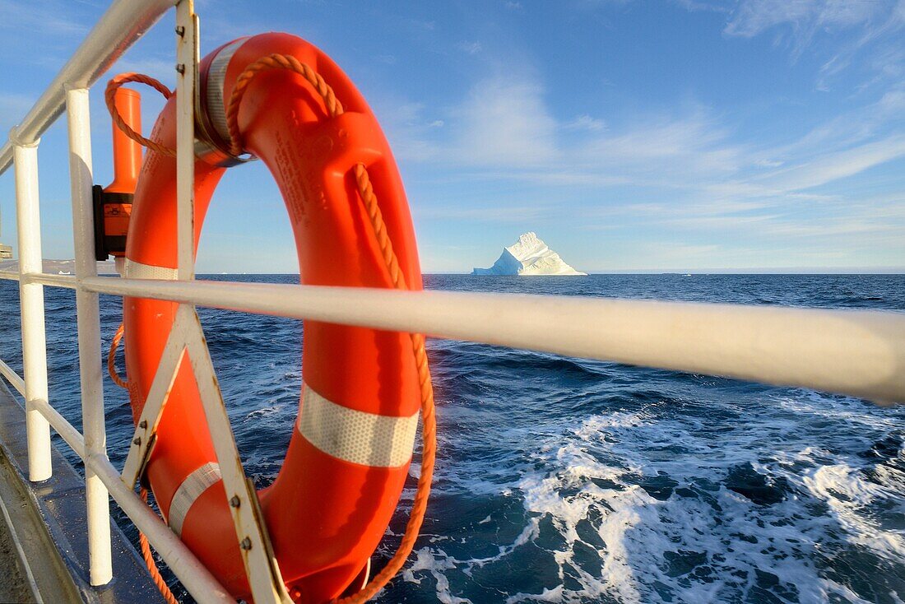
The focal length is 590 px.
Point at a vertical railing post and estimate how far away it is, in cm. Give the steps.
Pixel: (88, 334)
Edges: (77, 91), (102, 584)
Apparent size = √((102 − 77)² + (584 − 91)²) = 494 px
Actual size ≈ 87.8 cm
Distance = focal length × actual size / apparent size = 590 × 87.8 / 494 = 104.9 cm
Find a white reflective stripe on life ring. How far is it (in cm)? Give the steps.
Pixel: (355, 432)
Edges: (299, 415), (410, 449)
Apparent size = √((410 − 299)² + (449 − 415)²) = 116 px
Actual size ≈ 14.5 cm
Distance = focal length × actual size / apparent size = 590 × 14.5 / 116 = 73.8 cm
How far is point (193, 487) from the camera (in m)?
0.944
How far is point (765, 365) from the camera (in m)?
0.329
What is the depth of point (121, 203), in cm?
108.9
